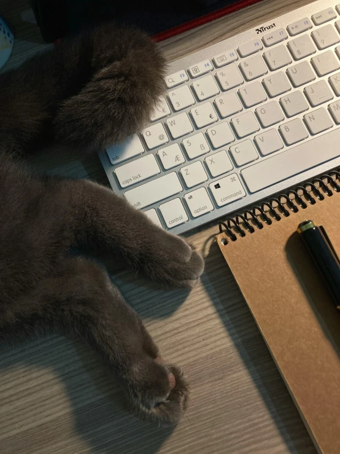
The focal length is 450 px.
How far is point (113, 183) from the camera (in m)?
0.34
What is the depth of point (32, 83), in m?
0.33
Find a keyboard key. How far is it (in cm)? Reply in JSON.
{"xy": [154, 191], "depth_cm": 32.9}
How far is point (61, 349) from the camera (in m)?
0.33
